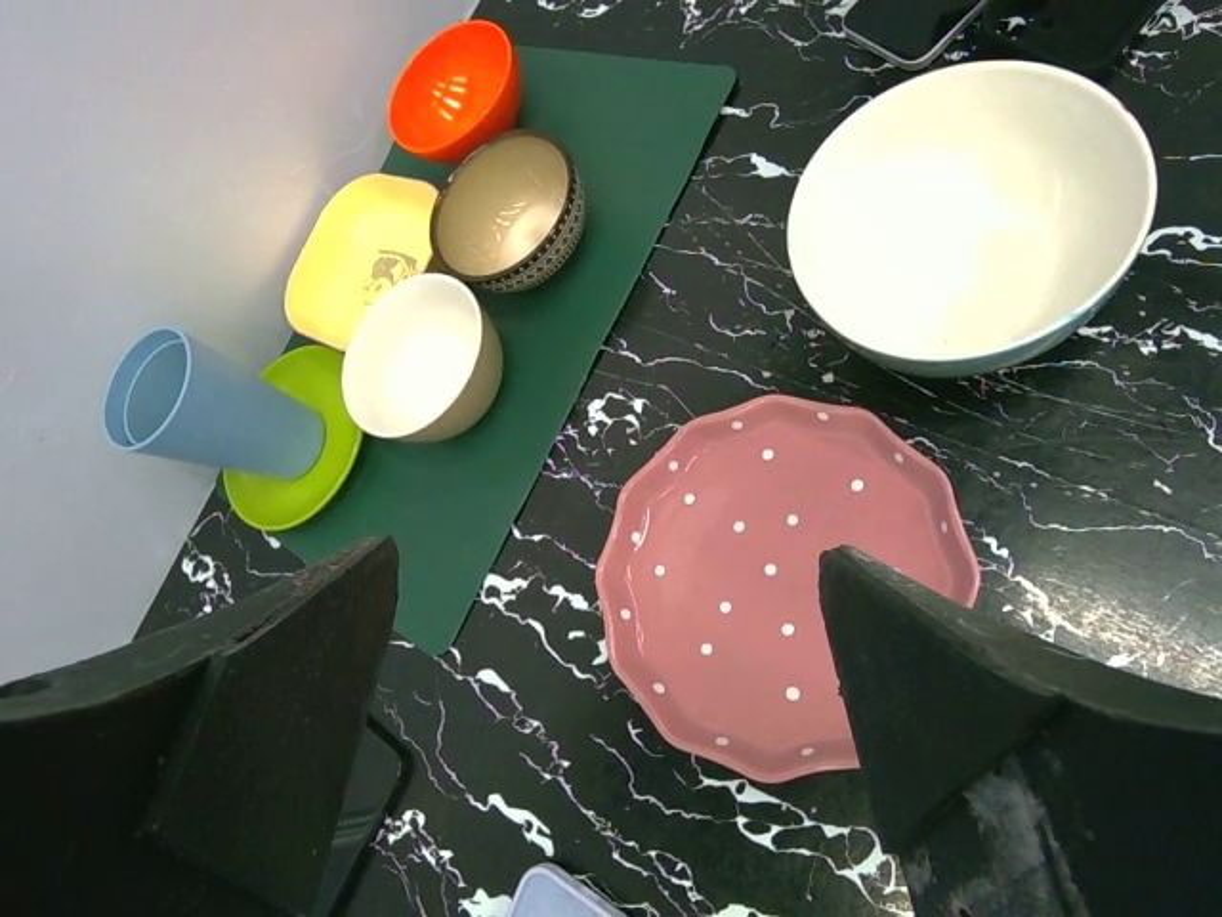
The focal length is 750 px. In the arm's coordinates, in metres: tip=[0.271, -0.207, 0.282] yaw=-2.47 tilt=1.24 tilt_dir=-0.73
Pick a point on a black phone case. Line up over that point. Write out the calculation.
Black phone case: pixel (1083, 37)
Spot straight below the gripper: (842, 664)
Offset right in the image ≈ 0.163 m
Offset up in the image ≈ 0.332 m
Image right, in the arm's axes = (cos(yaw), sin(yaw)) = (cos(-2.47), sin(-2.47)) = (-0.783, -0.622)
Image up, in the arm's axes = (-sin(yaw), cos(yaw)) = (0.622, -0.783)
Move = offset right * image right + offset up * image up = 0.163 * (-0.783, -0.622) + 0.332 * (0.622, -0.783) = (0.079, -0.361) m
New position = tip + move = (0.271, -0.207) + (0.079, -0.361) = (0.350, -0.568) m
Distance to move = sqrt(0.079^2 + (-0.361)^2) = 0.370 m
Already lined up (within 0.02 m)? 0.370 >= 0.02, so no
